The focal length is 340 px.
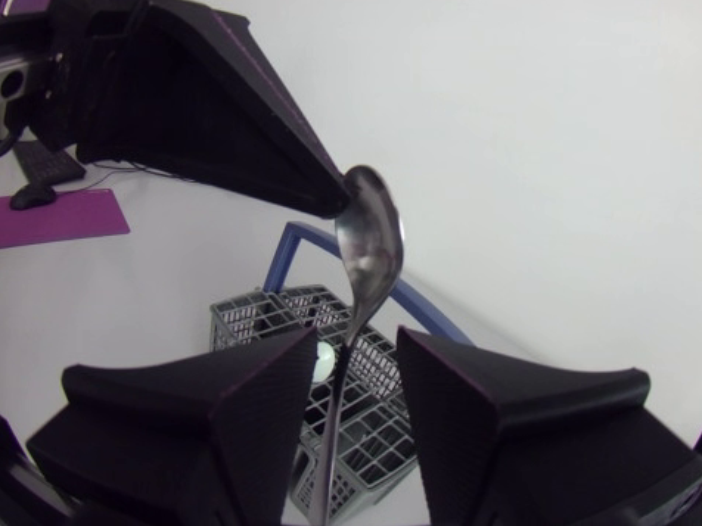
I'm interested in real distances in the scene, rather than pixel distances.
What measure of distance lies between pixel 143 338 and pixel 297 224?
0.870 ft

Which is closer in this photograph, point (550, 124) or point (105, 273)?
point (105, 273)

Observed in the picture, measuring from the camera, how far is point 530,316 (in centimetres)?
65.9

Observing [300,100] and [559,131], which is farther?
[300,100]

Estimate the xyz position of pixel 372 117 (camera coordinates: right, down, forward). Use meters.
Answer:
(0.056, -0.393, 0.843)

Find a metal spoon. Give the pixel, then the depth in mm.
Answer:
(367, 251), 98 mm

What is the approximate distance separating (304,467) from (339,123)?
2.927 feet

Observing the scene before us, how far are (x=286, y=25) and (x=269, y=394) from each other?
4.366 ft

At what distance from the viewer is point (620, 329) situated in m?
0.53

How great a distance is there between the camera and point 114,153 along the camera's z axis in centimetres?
6.9

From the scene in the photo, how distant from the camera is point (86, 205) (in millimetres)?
565

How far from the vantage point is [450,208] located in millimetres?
747

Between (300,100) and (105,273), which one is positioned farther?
(300,100)

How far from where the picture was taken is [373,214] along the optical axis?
9.3 cm

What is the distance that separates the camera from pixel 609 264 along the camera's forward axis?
20.89 inches

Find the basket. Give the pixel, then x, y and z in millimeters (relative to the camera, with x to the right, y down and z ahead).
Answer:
(257,317), at (-88, 52, 305)

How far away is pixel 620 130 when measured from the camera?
46.8cm

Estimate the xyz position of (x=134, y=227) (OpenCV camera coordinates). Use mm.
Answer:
(-441, -67, 580)

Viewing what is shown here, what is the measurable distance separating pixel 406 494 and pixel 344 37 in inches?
43.10
